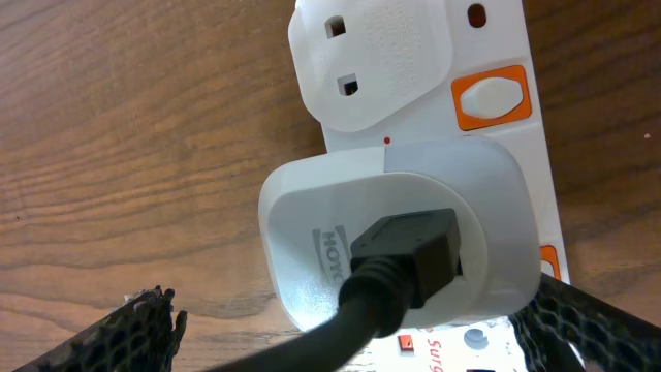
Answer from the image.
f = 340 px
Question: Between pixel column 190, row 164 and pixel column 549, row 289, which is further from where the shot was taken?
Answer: Pixel column 190, row 164

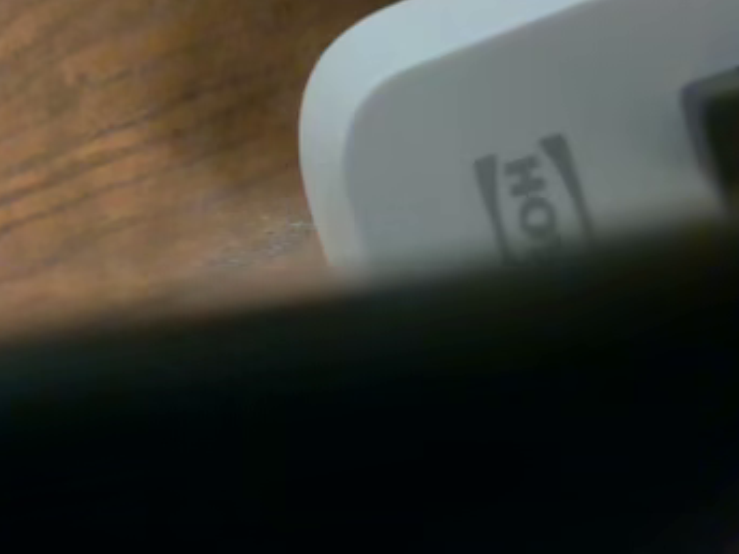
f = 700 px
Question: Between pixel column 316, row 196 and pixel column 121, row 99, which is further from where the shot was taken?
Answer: Pixel column 121, row 99

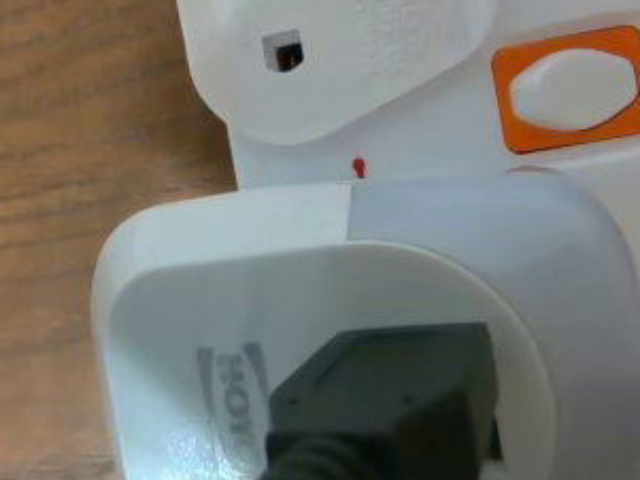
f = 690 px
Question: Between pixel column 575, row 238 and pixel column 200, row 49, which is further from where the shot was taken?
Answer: Pixel column 200, row 49

